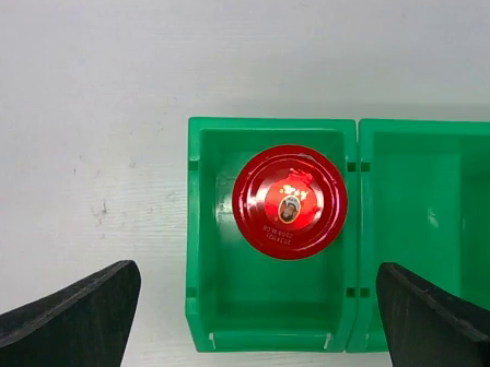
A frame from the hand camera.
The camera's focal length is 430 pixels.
Verify: TCP axis passes within 3 centimeters of the tray at (271, 125). True or false? -> false
distance from fingertips to the red-capped jar at (290, 202), in centimeters? Reply in plain English. -> The red-capped jar at (290, 202) is 9.6 centimeters away.
In gripper-forward terms, how far away is the tray at (271, 125) from the tips, in centimeters? Reply in plain English. -> Looks like 16.0 centimeters.
